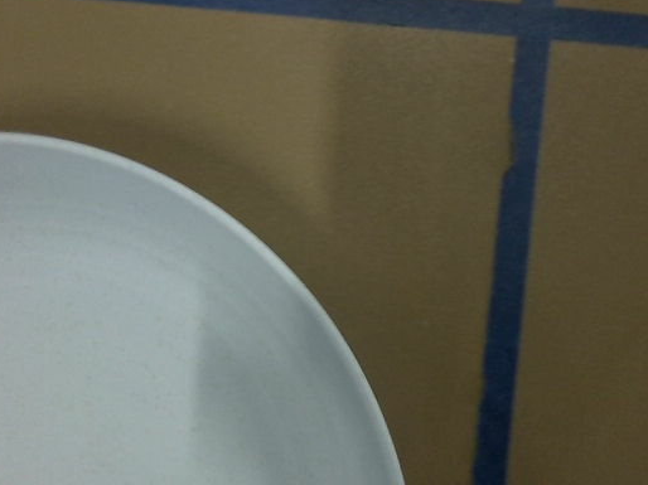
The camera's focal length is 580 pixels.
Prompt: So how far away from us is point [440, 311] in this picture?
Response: 170 mm

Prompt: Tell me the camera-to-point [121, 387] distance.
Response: 174 mm

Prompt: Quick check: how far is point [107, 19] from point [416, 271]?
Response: 124 mm

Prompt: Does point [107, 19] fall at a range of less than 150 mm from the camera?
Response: No

